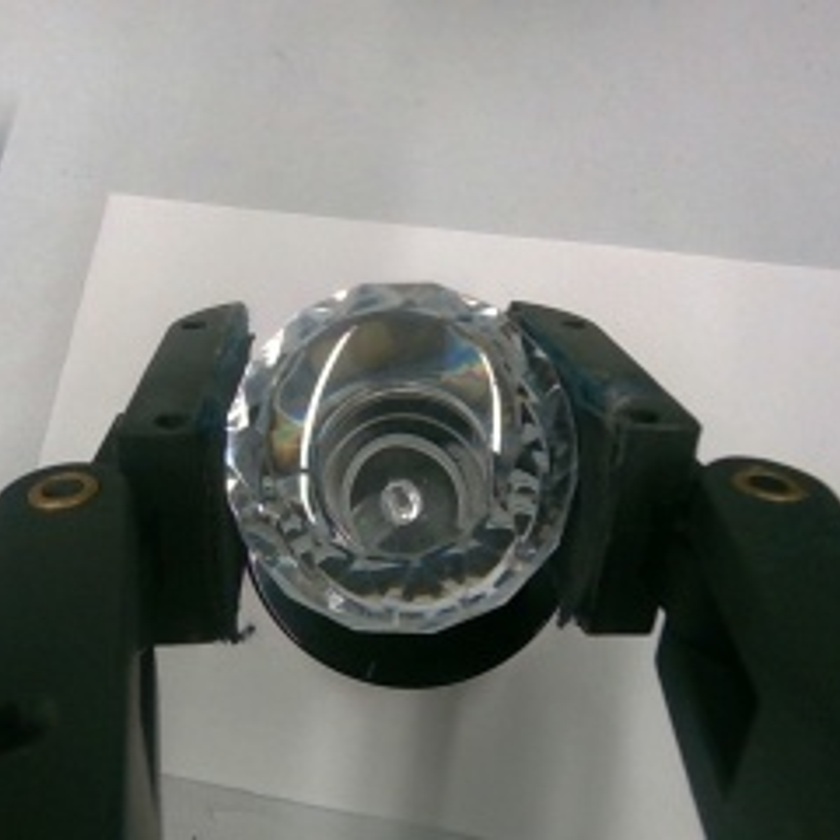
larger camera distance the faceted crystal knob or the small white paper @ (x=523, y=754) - the small white paper
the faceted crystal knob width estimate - 4.0 cm
